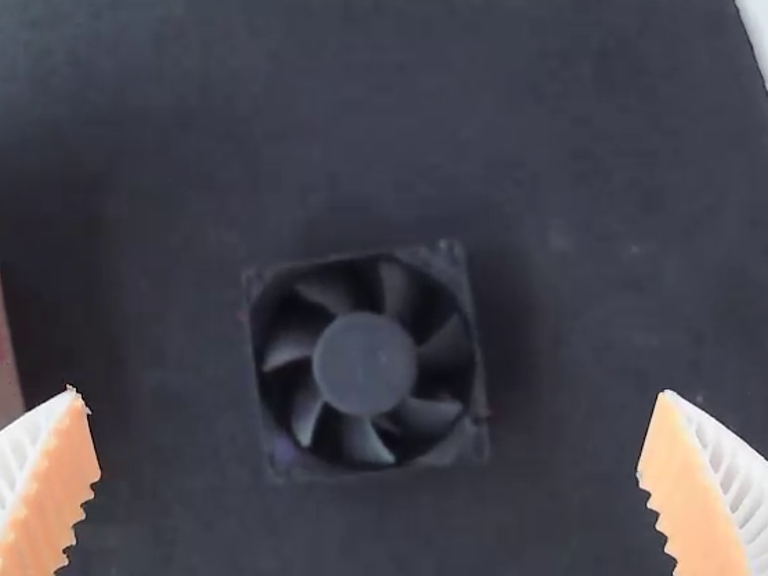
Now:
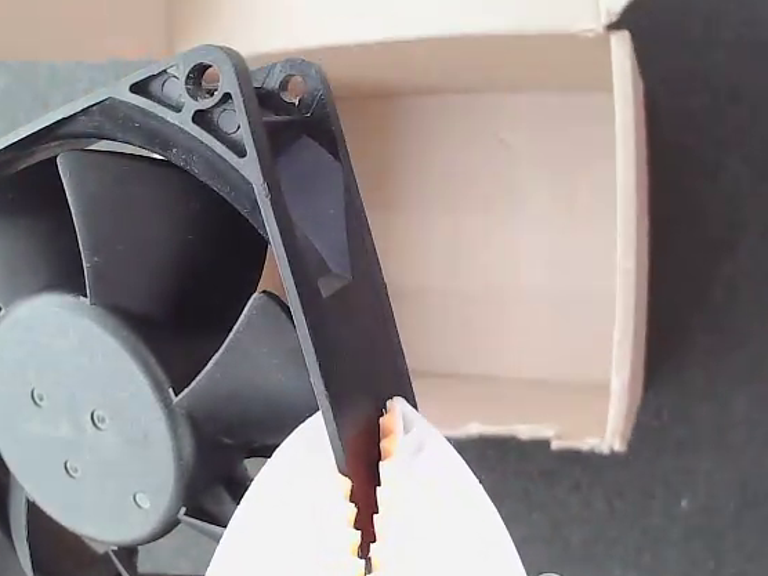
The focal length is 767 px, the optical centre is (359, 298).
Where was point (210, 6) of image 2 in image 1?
out of view
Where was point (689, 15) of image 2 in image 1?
[22, 182]
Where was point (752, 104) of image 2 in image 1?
[72, 241]
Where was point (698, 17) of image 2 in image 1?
[28, 180]
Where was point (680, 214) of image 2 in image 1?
[34, 349]
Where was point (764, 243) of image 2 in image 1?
[100, 355]
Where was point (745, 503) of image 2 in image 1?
[160, 566]
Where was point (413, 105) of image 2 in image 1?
out of view
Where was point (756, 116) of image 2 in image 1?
[76, 251]
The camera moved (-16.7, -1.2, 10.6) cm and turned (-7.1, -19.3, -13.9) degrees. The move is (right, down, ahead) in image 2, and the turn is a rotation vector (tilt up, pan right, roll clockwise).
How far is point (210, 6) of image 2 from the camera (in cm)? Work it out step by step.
Same point in image 1: out of view, so can't triangulate
Depth ≈ 25.4 cm
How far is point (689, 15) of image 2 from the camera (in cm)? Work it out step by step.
Same point in image 1: (22, 182)
Lens distortion: too large to triangulate
Depth ≈ 27.5 cm
